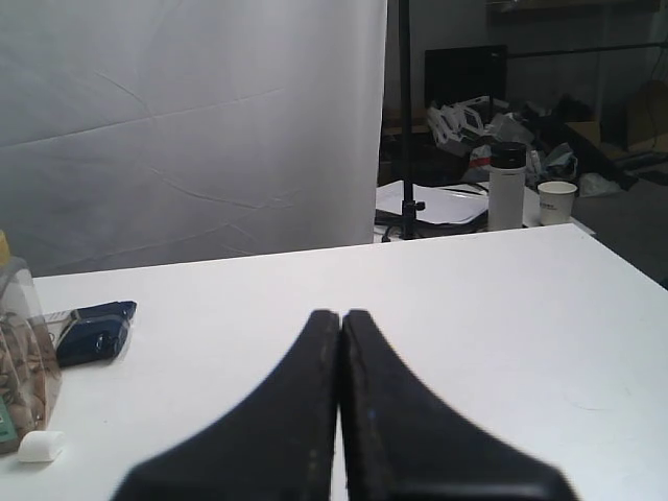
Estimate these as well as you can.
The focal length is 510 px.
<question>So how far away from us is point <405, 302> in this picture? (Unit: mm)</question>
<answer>About 585 millimetres.</answer>
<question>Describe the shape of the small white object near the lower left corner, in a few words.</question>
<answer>a short cylinder</answer>
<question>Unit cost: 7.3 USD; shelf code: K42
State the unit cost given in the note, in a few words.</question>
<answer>7.3 USD</answer>
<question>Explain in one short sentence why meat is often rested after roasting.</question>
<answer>Resting helps the meat hold on to its juices when it is cut.</answer>
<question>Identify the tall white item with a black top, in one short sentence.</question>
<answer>It is a bottle with a black lid.</answer>
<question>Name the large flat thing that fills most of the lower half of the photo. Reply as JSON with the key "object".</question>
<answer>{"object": "white table"}</answer>
